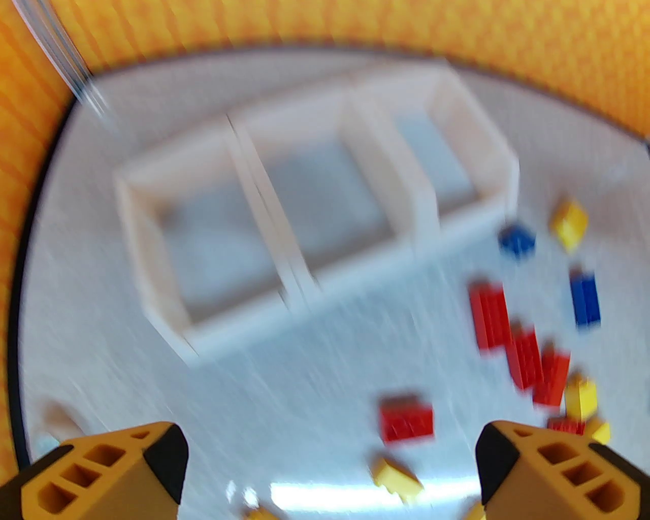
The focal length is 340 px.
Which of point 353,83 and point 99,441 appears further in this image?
point 353,83

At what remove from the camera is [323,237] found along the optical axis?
334mm

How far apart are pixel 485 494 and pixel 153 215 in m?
0.36

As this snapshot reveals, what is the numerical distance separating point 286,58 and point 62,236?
37.8 centimetres

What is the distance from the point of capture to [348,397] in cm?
30.5

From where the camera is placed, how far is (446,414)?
0.996 feet

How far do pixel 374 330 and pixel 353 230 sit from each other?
0.10 meters

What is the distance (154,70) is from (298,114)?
282 millimetres

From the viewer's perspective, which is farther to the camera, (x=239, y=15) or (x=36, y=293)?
(x=239, y=15)

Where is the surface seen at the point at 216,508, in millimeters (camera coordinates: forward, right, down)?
(272, -111, 244)

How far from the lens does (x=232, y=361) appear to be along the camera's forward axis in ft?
1.01

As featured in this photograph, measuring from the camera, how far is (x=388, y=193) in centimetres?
31.1

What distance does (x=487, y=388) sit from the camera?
310mm

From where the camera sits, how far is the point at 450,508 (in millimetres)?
279

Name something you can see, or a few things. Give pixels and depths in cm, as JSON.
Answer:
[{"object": "bins", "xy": [350, 269], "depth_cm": 28.7}]

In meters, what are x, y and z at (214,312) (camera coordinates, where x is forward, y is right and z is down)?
(0.316, -0.105, 0.038)

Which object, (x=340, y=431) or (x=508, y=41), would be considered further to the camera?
(x=508, y=41)

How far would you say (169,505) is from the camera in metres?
0.07
